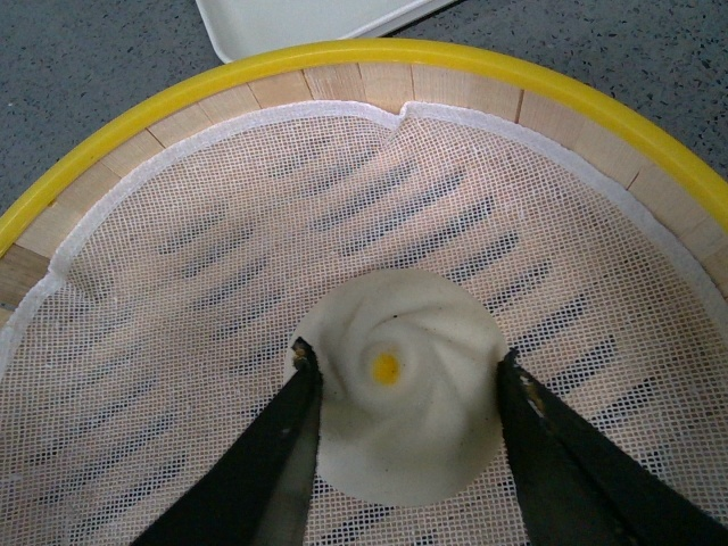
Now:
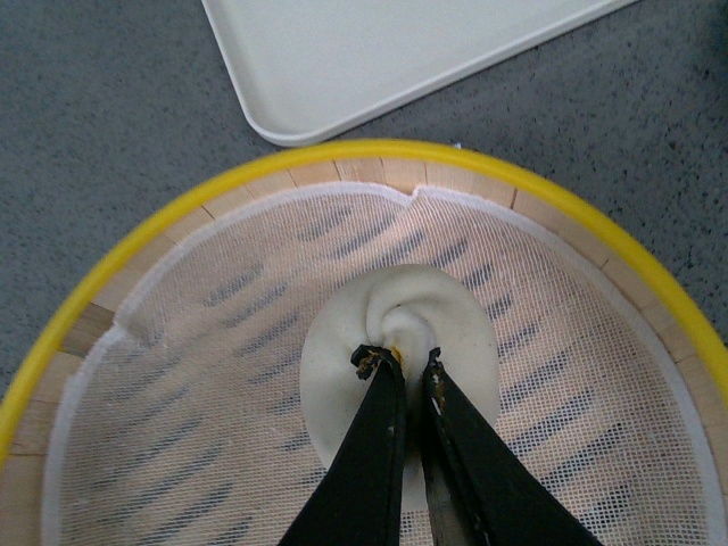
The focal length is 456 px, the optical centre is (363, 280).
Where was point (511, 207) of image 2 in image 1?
[516, 121]
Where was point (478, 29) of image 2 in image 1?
out of view
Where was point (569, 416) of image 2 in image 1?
[590, 370]
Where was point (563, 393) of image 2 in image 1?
[583, 342]
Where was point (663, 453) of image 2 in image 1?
[709, 411]
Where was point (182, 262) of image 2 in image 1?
[131, 199]
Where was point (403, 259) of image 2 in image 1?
[390, 194]
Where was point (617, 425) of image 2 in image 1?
[650, 380]
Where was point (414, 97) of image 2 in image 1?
[405, 20]
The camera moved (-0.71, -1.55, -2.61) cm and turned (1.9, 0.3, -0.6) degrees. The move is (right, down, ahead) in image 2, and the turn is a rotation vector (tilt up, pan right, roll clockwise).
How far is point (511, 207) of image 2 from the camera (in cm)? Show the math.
Same point in image 1: (516, 121)
Lens distortion: small
Corrected for the turn = (516, 121) rotated by (-1.9, -0.3, 0.6) degrees = (513, 140)
Parallax in y = 140 - 207 = -67 px
Pixels from centre = 140 - 280 = -140 px
Depth = (focal length × move down - pixels from centre × move ahead) / parallax = (456 × (-1.55) - (-140) × (-2.61)) / (-67) = (-706.8 - 365.4) / (-67) = -1072.2 / (-67) = 16.0 cm
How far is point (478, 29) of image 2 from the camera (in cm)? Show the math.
Same point in image 1: out of view, so can't triangulate
Estimated depth ≈ 25.0 cm
